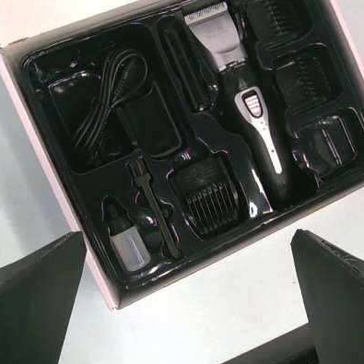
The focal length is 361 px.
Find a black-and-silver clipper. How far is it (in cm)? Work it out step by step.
Location: (249, 107)
Edges: (204, 9), (290, 194)
Apparent size = sqrt((290 - 204)^2 + (194 - 9)^2) = 204 px
True size ≈ 17.3 cm
Distance from the camera = focal length * true size / apparent size = 361 * 17.3 / 204 = 30.6 cm
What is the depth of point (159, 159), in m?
0.291
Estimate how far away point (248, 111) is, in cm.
29.8
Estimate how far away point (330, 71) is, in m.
0.312
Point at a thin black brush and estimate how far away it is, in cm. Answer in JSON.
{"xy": [153, 204], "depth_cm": 27.9}
